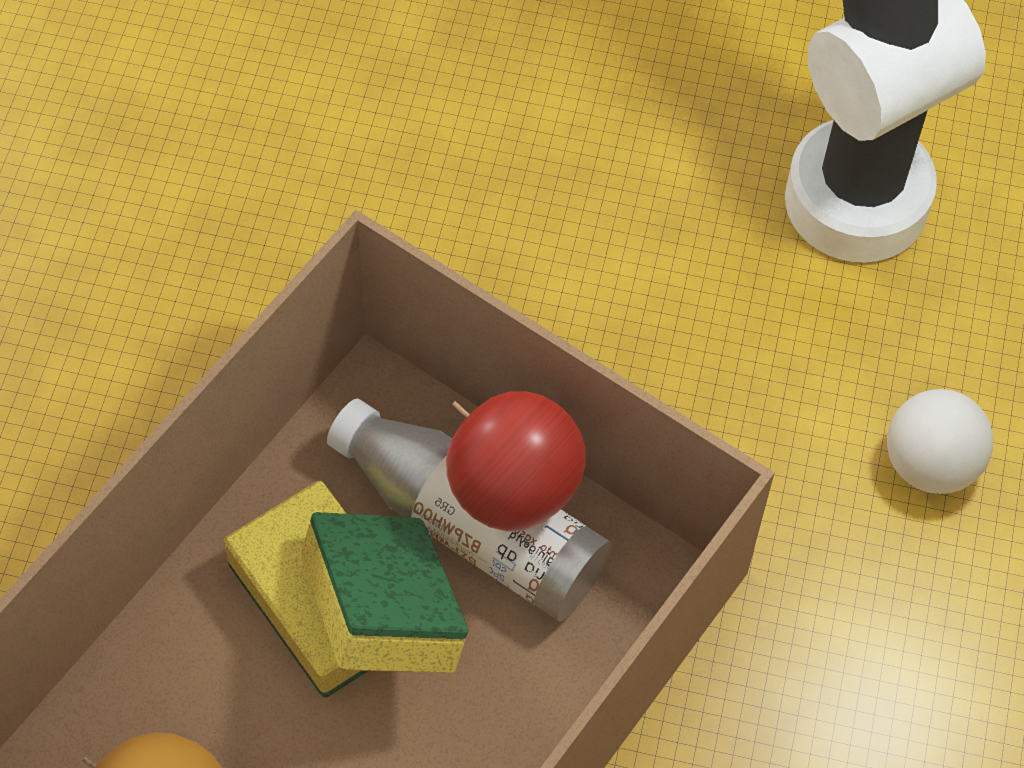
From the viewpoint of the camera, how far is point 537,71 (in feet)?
4.54

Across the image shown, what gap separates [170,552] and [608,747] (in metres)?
0.26

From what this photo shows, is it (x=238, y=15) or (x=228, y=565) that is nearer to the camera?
(x=228, y=565)

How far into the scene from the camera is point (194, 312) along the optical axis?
4.251 ft

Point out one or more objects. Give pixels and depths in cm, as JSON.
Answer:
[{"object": "sponge", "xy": [383, 593], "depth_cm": 112.6}]

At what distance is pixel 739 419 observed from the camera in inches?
49.96

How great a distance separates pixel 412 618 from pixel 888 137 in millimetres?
377

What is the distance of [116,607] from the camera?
3.916ft

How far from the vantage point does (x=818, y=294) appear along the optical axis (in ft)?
4.30

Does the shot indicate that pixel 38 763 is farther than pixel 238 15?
No

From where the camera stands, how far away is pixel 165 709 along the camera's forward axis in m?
1.18

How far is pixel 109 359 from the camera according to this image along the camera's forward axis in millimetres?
1279

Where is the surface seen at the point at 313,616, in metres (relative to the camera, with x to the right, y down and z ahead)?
(-0.102, 0.119, 1.167)

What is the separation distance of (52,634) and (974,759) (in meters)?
0.48

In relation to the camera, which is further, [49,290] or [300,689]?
[49,290]

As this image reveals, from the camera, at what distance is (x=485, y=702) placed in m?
1.18

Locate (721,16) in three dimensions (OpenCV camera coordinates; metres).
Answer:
(0.130, -0.227, 1.407)

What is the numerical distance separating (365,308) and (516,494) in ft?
0.62
